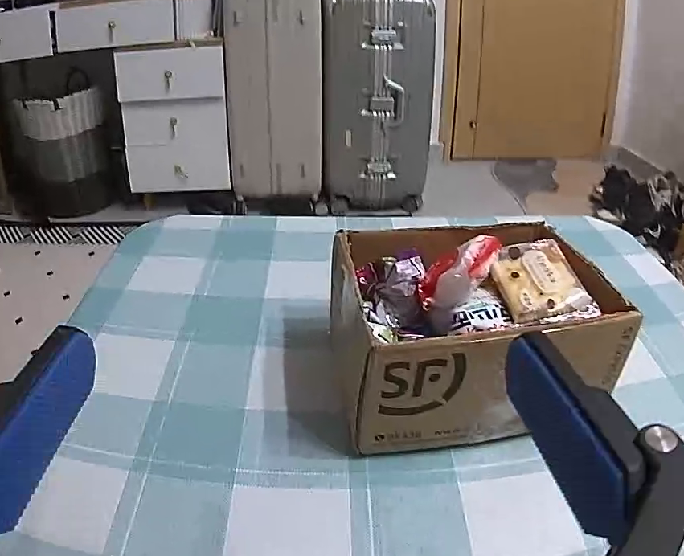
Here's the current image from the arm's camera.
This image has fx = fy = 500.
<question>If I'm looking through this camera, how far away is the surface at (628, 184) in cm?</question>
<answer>176cm</answer>
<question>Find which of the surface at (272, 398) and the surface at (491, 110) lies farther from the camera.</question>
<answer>The surface at (491, 110)</answer>
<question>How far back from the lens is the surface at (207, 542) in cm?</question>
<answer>28cm</answer>
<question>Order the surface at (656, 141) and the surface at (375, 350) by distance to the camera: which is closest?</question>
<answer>The surface at (375, 350)</answer>
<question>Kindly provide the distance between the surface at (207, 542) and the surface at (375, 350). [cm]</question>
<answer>17cm</answer>
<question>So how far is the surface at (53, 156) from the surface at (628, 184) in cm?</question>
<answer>218cm</answer>
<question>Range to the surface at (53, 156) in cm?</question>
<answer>144cm</answer>
